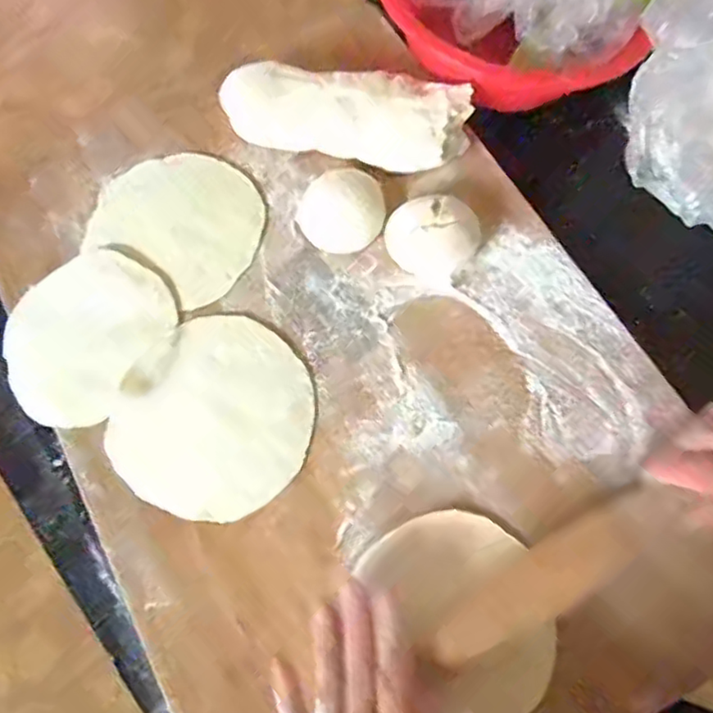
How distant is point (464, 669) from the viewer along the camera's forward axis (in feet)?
1.210

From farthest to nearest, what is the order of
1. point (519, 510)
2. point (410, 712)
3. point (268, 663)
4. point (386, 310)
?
point (386, 310) → point (519, 510) → point (268, 663) → point (410, 712)

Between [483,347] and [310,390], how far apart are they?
0.132 metres

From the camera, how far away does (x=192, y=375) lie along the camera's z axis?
46.2 centimetres

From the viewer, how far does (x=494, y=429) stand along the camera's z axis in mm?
443

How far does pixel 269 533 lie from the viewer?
422 millimetres

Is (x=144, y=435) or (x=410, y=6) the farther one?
(x=410, y=6)

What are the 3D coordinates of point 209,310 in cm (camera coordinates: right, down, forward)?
(-11.3, -3.6, 48.3)

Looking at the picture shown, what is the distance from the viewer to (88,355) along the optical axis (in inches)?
18.03

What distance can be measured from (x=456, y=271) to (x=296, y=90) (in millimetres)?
194

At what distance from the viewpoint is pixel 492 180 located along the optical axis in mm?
503

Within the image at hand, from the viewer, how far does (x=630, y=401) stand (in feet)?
1.466

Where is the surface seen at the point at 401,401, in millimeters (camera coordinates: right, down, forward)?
(33, 33, 454)

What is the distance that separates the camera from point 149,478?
0.438 meters

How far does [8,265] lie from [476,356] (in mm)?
376

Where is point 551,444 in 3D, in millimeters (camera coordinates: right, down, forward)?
(136, 61, 439)

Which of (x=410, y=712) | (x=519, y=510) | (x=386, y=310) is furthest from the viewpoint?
(x=386, y=310)

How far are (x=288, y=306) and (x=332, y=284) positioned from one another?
0.038 metres

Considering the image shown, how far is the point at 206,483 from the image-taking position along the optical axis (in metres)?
0.435

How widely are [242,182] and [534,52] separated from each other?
256 millimetres

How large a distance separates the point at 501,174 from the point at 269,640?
1.258 ft

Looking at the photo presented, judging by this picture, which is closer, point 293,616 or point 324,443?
point 293,616

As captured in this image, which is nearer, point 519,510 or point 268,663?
point 268,663
